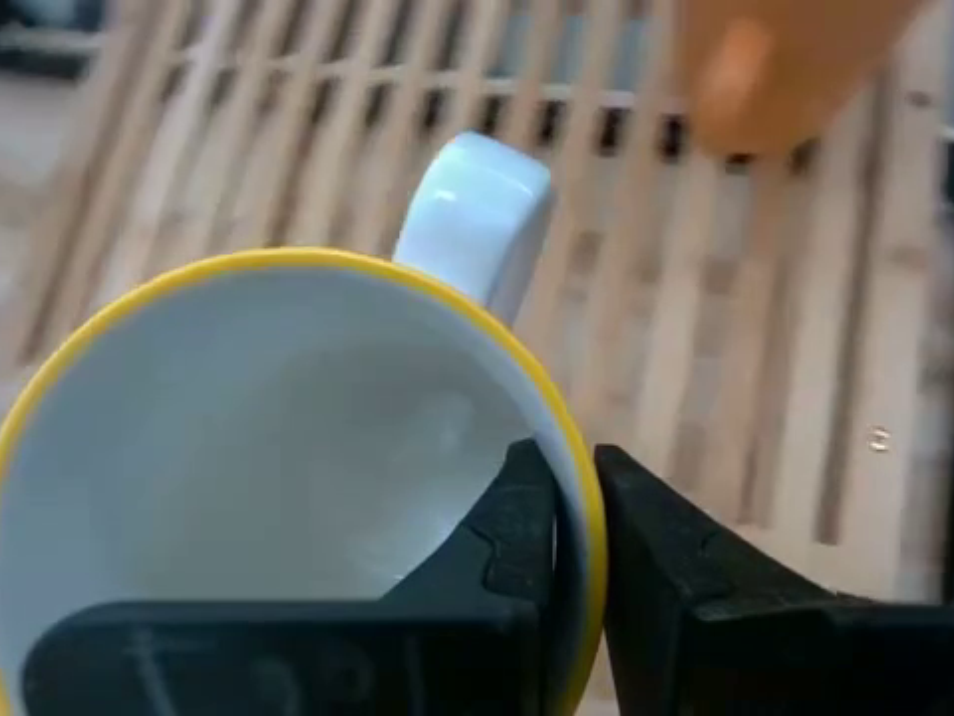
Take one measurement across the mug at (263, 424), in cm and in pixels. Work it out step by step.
Real size ≈ 8.2 cm
Edge pixels: (4, 425), (572, 423)
Size in the image = sqrt((572 - 4)^2 + (425 - 423)^2) = 568 px
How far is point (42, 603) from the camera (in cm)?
9.8
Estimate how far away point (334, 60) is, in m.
0.31
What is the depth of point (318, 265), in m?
0.09
